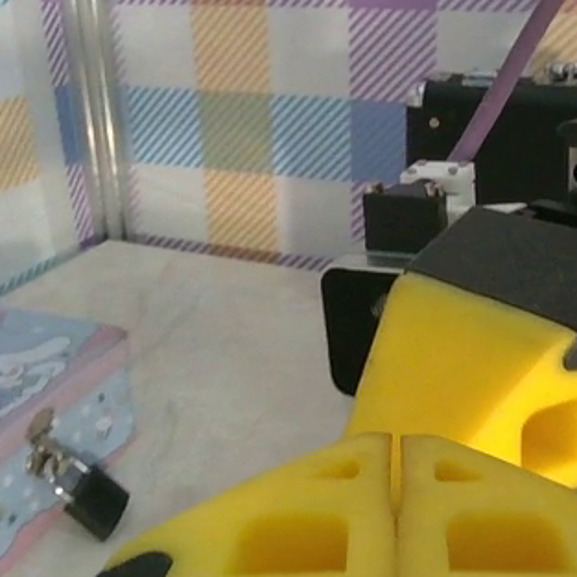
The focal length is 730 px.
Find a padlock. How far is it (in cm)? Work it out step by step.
Location: (93, 494)
Edges: (27, 427), (117, 525)
Span in the image = sqrt((117 - 27)^2 + (525 - 427)^2) = 133 px
Actual span ≈ 7.2 cm
Depth = focal length * actual span / span in the image = 730 * 7.2 / 133 = 39.5 cm
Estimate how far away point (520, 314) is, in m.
0.102
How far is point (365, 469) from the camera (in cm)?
8.0
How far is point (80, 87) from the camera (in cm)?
78.1
